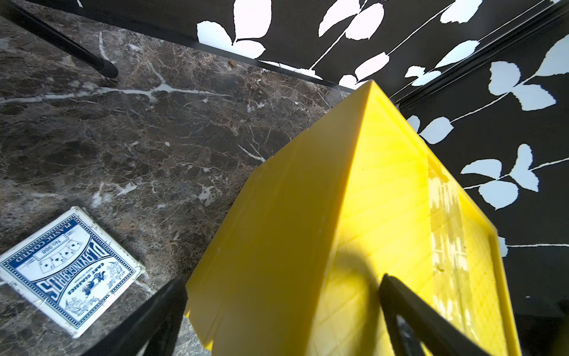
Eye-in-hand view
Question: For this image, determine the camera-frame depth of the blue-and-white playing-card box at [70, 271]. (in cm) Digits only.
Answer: 18.4

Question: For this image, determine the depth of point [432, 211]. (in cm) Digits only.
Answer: 14.2

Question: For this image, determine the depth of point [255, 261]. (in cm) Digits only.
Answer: 13.0

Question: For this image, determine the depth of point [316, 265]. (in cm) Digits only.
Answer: 8.3

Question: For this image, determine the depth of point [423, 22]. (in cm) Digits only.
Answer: 44.7

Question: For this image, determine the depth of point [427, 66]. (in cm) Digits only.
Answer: 59.9

